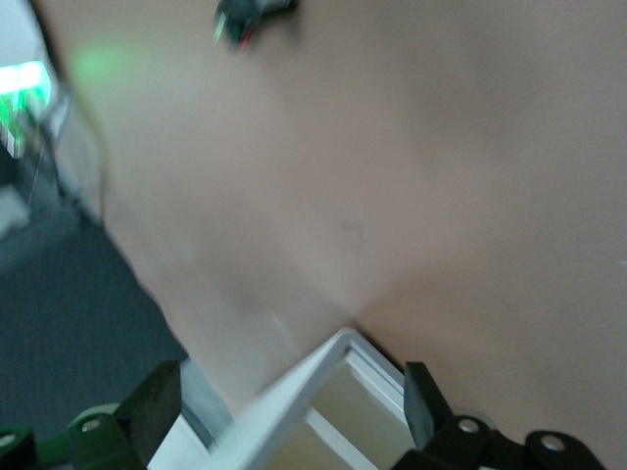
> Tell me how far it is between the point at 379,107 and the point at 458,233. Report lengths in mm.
98 millimeters
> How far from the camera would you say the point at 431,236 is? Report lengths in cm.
26.8 centimeters
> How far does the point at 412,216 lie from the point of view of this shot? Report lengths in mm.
268 millimeters
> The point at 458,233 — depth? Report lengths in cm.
25.4 centimeters
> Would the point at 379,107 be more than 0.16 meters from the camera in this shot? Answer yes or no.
Yes
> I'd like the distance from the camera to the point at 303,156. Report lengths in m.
0.300 meters
